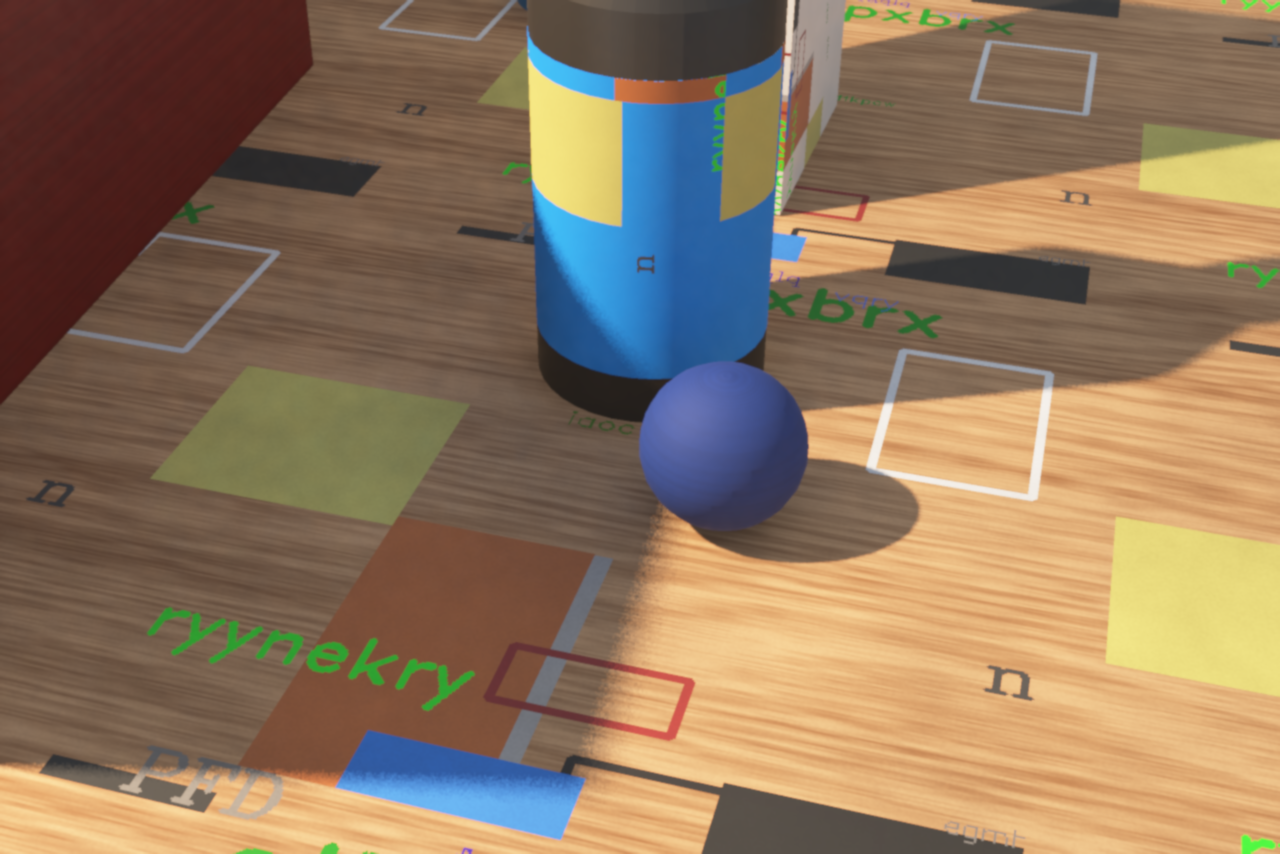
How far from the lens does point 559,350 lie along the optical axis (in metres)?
0.457

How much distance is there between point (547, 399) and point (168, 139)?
17.4 cm

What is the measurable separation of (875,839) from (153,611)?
179mm

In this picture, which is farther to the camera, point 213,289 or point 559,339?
point 213,289

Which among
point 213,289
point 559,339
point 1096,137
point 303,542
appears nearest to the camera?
point 303,542

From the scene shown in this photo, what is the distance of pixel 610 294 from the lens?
0.434 meters

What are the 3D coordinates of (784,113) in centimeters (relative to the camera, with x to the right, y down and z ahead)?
(4.7, -10.3, 53.3)

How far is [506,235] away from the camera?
1.781ft

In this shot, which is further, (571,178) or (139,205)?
(139,205)

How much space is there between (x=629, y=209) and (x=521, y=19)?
12.10 inches

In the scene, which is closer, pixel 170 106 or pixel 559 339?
pixel 559 339

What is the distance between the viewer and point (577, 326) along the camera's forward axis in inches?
17.55

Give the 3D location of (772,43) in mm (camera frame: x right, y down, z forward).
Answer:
(33, -96, 408)

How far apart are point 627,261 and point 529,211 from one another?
5.43 inches

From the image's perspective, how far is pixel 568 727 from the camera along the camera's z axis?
361 mm

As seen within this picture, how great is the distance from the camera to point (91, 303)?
0.503 m

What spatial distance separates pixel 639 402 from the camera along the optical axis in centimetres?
45.2

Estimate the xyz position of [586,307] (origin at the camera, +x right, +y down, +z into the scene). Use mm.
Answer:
(-14, -32, 440)

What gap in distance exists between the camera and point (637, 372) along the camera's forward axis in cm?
44.6

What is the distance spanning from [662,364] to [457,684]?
11.6 cm

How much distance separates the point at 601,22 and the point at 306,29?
287mm

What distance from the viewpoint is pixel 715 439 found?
390 millimetres

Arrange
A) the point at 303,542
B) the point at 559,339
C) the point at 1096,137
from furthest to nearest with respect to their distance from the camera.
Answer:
the point at 1096,137 > the point at 559,339 > the point at 303,542
